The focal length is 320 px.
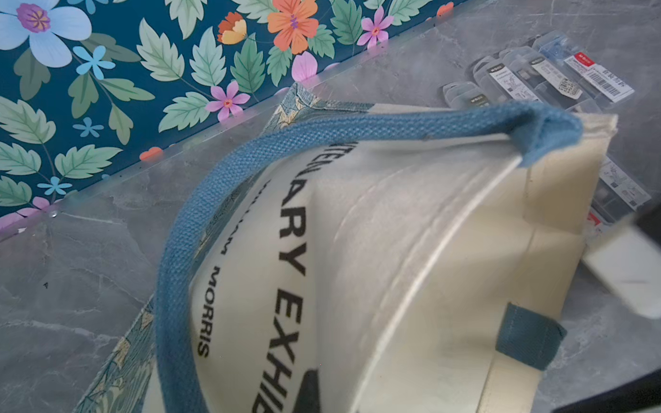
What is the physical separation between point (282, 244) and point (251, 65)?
0.37m

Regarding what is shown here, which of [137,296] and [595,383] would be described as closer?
[595,383]

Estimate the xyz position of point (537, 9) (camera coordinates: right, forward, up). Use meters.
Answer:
(0.316, 0.486, 0.282)

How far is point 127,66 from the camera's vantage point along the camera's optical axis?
37.3 cm

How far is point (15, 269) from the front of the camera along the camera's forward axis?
40.2cm

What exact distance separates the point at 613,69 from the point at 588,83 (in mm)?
43

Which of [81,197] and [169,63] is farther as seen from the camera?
[81,197]

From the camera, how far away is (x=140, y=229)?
40.3 centimetres

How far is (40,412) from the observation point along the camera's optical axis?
12.68 inches

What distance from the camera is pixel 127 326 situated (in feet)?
1.14

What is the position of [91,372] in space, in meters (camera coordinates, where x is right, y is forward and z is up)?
(-0.248, 0.333, -0.162)

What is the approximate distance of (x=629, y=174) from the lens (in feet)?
1.15

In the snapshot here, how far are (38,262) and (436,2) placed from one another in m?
0.65

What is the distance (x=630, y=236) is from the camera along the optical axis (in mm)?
112

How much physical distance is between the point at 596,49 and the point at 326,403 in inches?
22.31

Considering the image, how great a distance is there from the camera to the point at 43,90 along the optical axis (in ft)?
1.15

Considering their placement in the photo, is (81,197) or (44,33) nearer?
(44,33)

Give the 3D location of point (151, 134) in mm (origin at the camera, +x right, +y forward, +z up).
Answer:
(-249, 443, 93)

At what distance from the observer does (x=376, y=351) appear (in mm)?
78

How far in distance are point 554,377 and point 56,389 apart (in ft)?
1.58

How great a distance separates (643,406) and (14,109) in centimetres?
57.9

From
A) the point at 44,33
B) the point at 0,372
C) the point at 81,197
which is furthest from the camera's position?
the point at 81,197

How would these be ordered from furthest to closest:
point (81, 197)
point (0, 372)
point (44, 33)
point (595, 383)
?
1. point (81, 197)
2. point (0, 372)
3. point (44, 33)
4. point (595, 383)
